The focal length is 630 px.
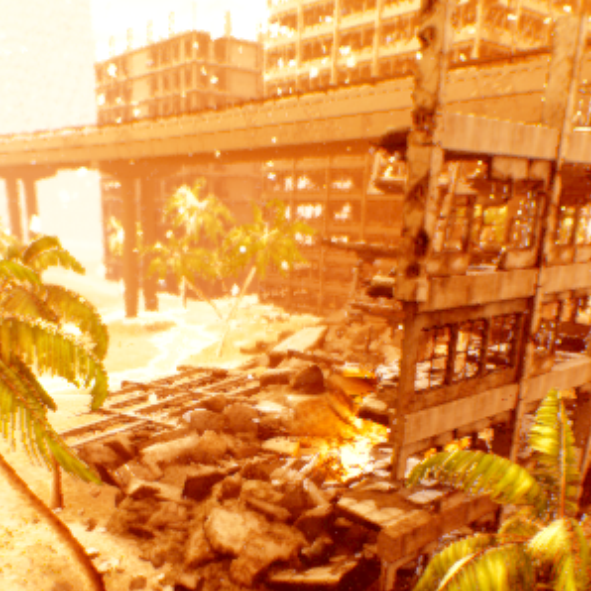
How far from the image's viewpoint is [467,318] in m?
15.5

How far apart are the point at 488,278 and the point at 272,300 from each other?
5998 centimetres

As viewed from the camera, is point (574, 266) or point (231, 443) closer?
point (574, 266)

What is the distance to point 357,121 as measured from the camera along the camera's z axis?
150 ft

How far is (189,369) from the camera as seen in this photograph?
45.9m

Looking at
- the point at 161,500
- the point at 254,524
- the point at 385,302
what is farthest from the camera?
the point at 385,302

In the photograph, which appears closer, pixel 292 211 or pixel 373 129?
pixel 373 129

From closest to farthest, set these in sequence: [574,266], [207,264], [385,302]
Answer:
1. [574,266]
2. [385,302]
3. [207,264]

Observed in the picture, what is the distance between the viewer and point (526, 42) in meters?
61.3

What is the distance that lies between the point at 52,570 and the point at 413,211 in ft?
50.4

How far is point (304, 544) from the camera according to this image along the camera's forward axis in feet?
64.1

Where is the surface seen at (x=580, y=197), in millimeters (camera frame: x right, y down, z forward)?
(11264, -3552, 28280)

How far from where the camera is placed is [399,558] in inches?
585

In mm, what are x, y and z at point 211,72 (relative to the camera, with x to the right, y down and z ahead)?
(-10759, -25948, 82682)

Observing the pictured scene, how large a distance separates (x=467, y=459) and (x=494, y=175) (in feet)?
26.1

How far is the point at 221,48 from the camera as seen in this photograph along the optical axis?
84.9 meters

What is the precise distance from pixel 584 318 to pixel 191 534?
2451 inches

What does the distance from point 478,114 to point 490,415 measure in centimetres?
2656

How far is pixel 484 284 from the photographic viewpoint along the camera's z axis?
15.6 metres

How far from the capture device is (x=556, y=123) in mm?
16811

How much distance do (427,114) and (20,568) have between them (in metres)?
17.7

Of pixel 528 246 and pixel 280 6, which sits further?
pixel 280 6

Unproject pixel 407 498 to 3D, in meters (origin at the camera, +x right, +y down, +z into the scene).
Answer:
(2.98, 5.54, 16.77)
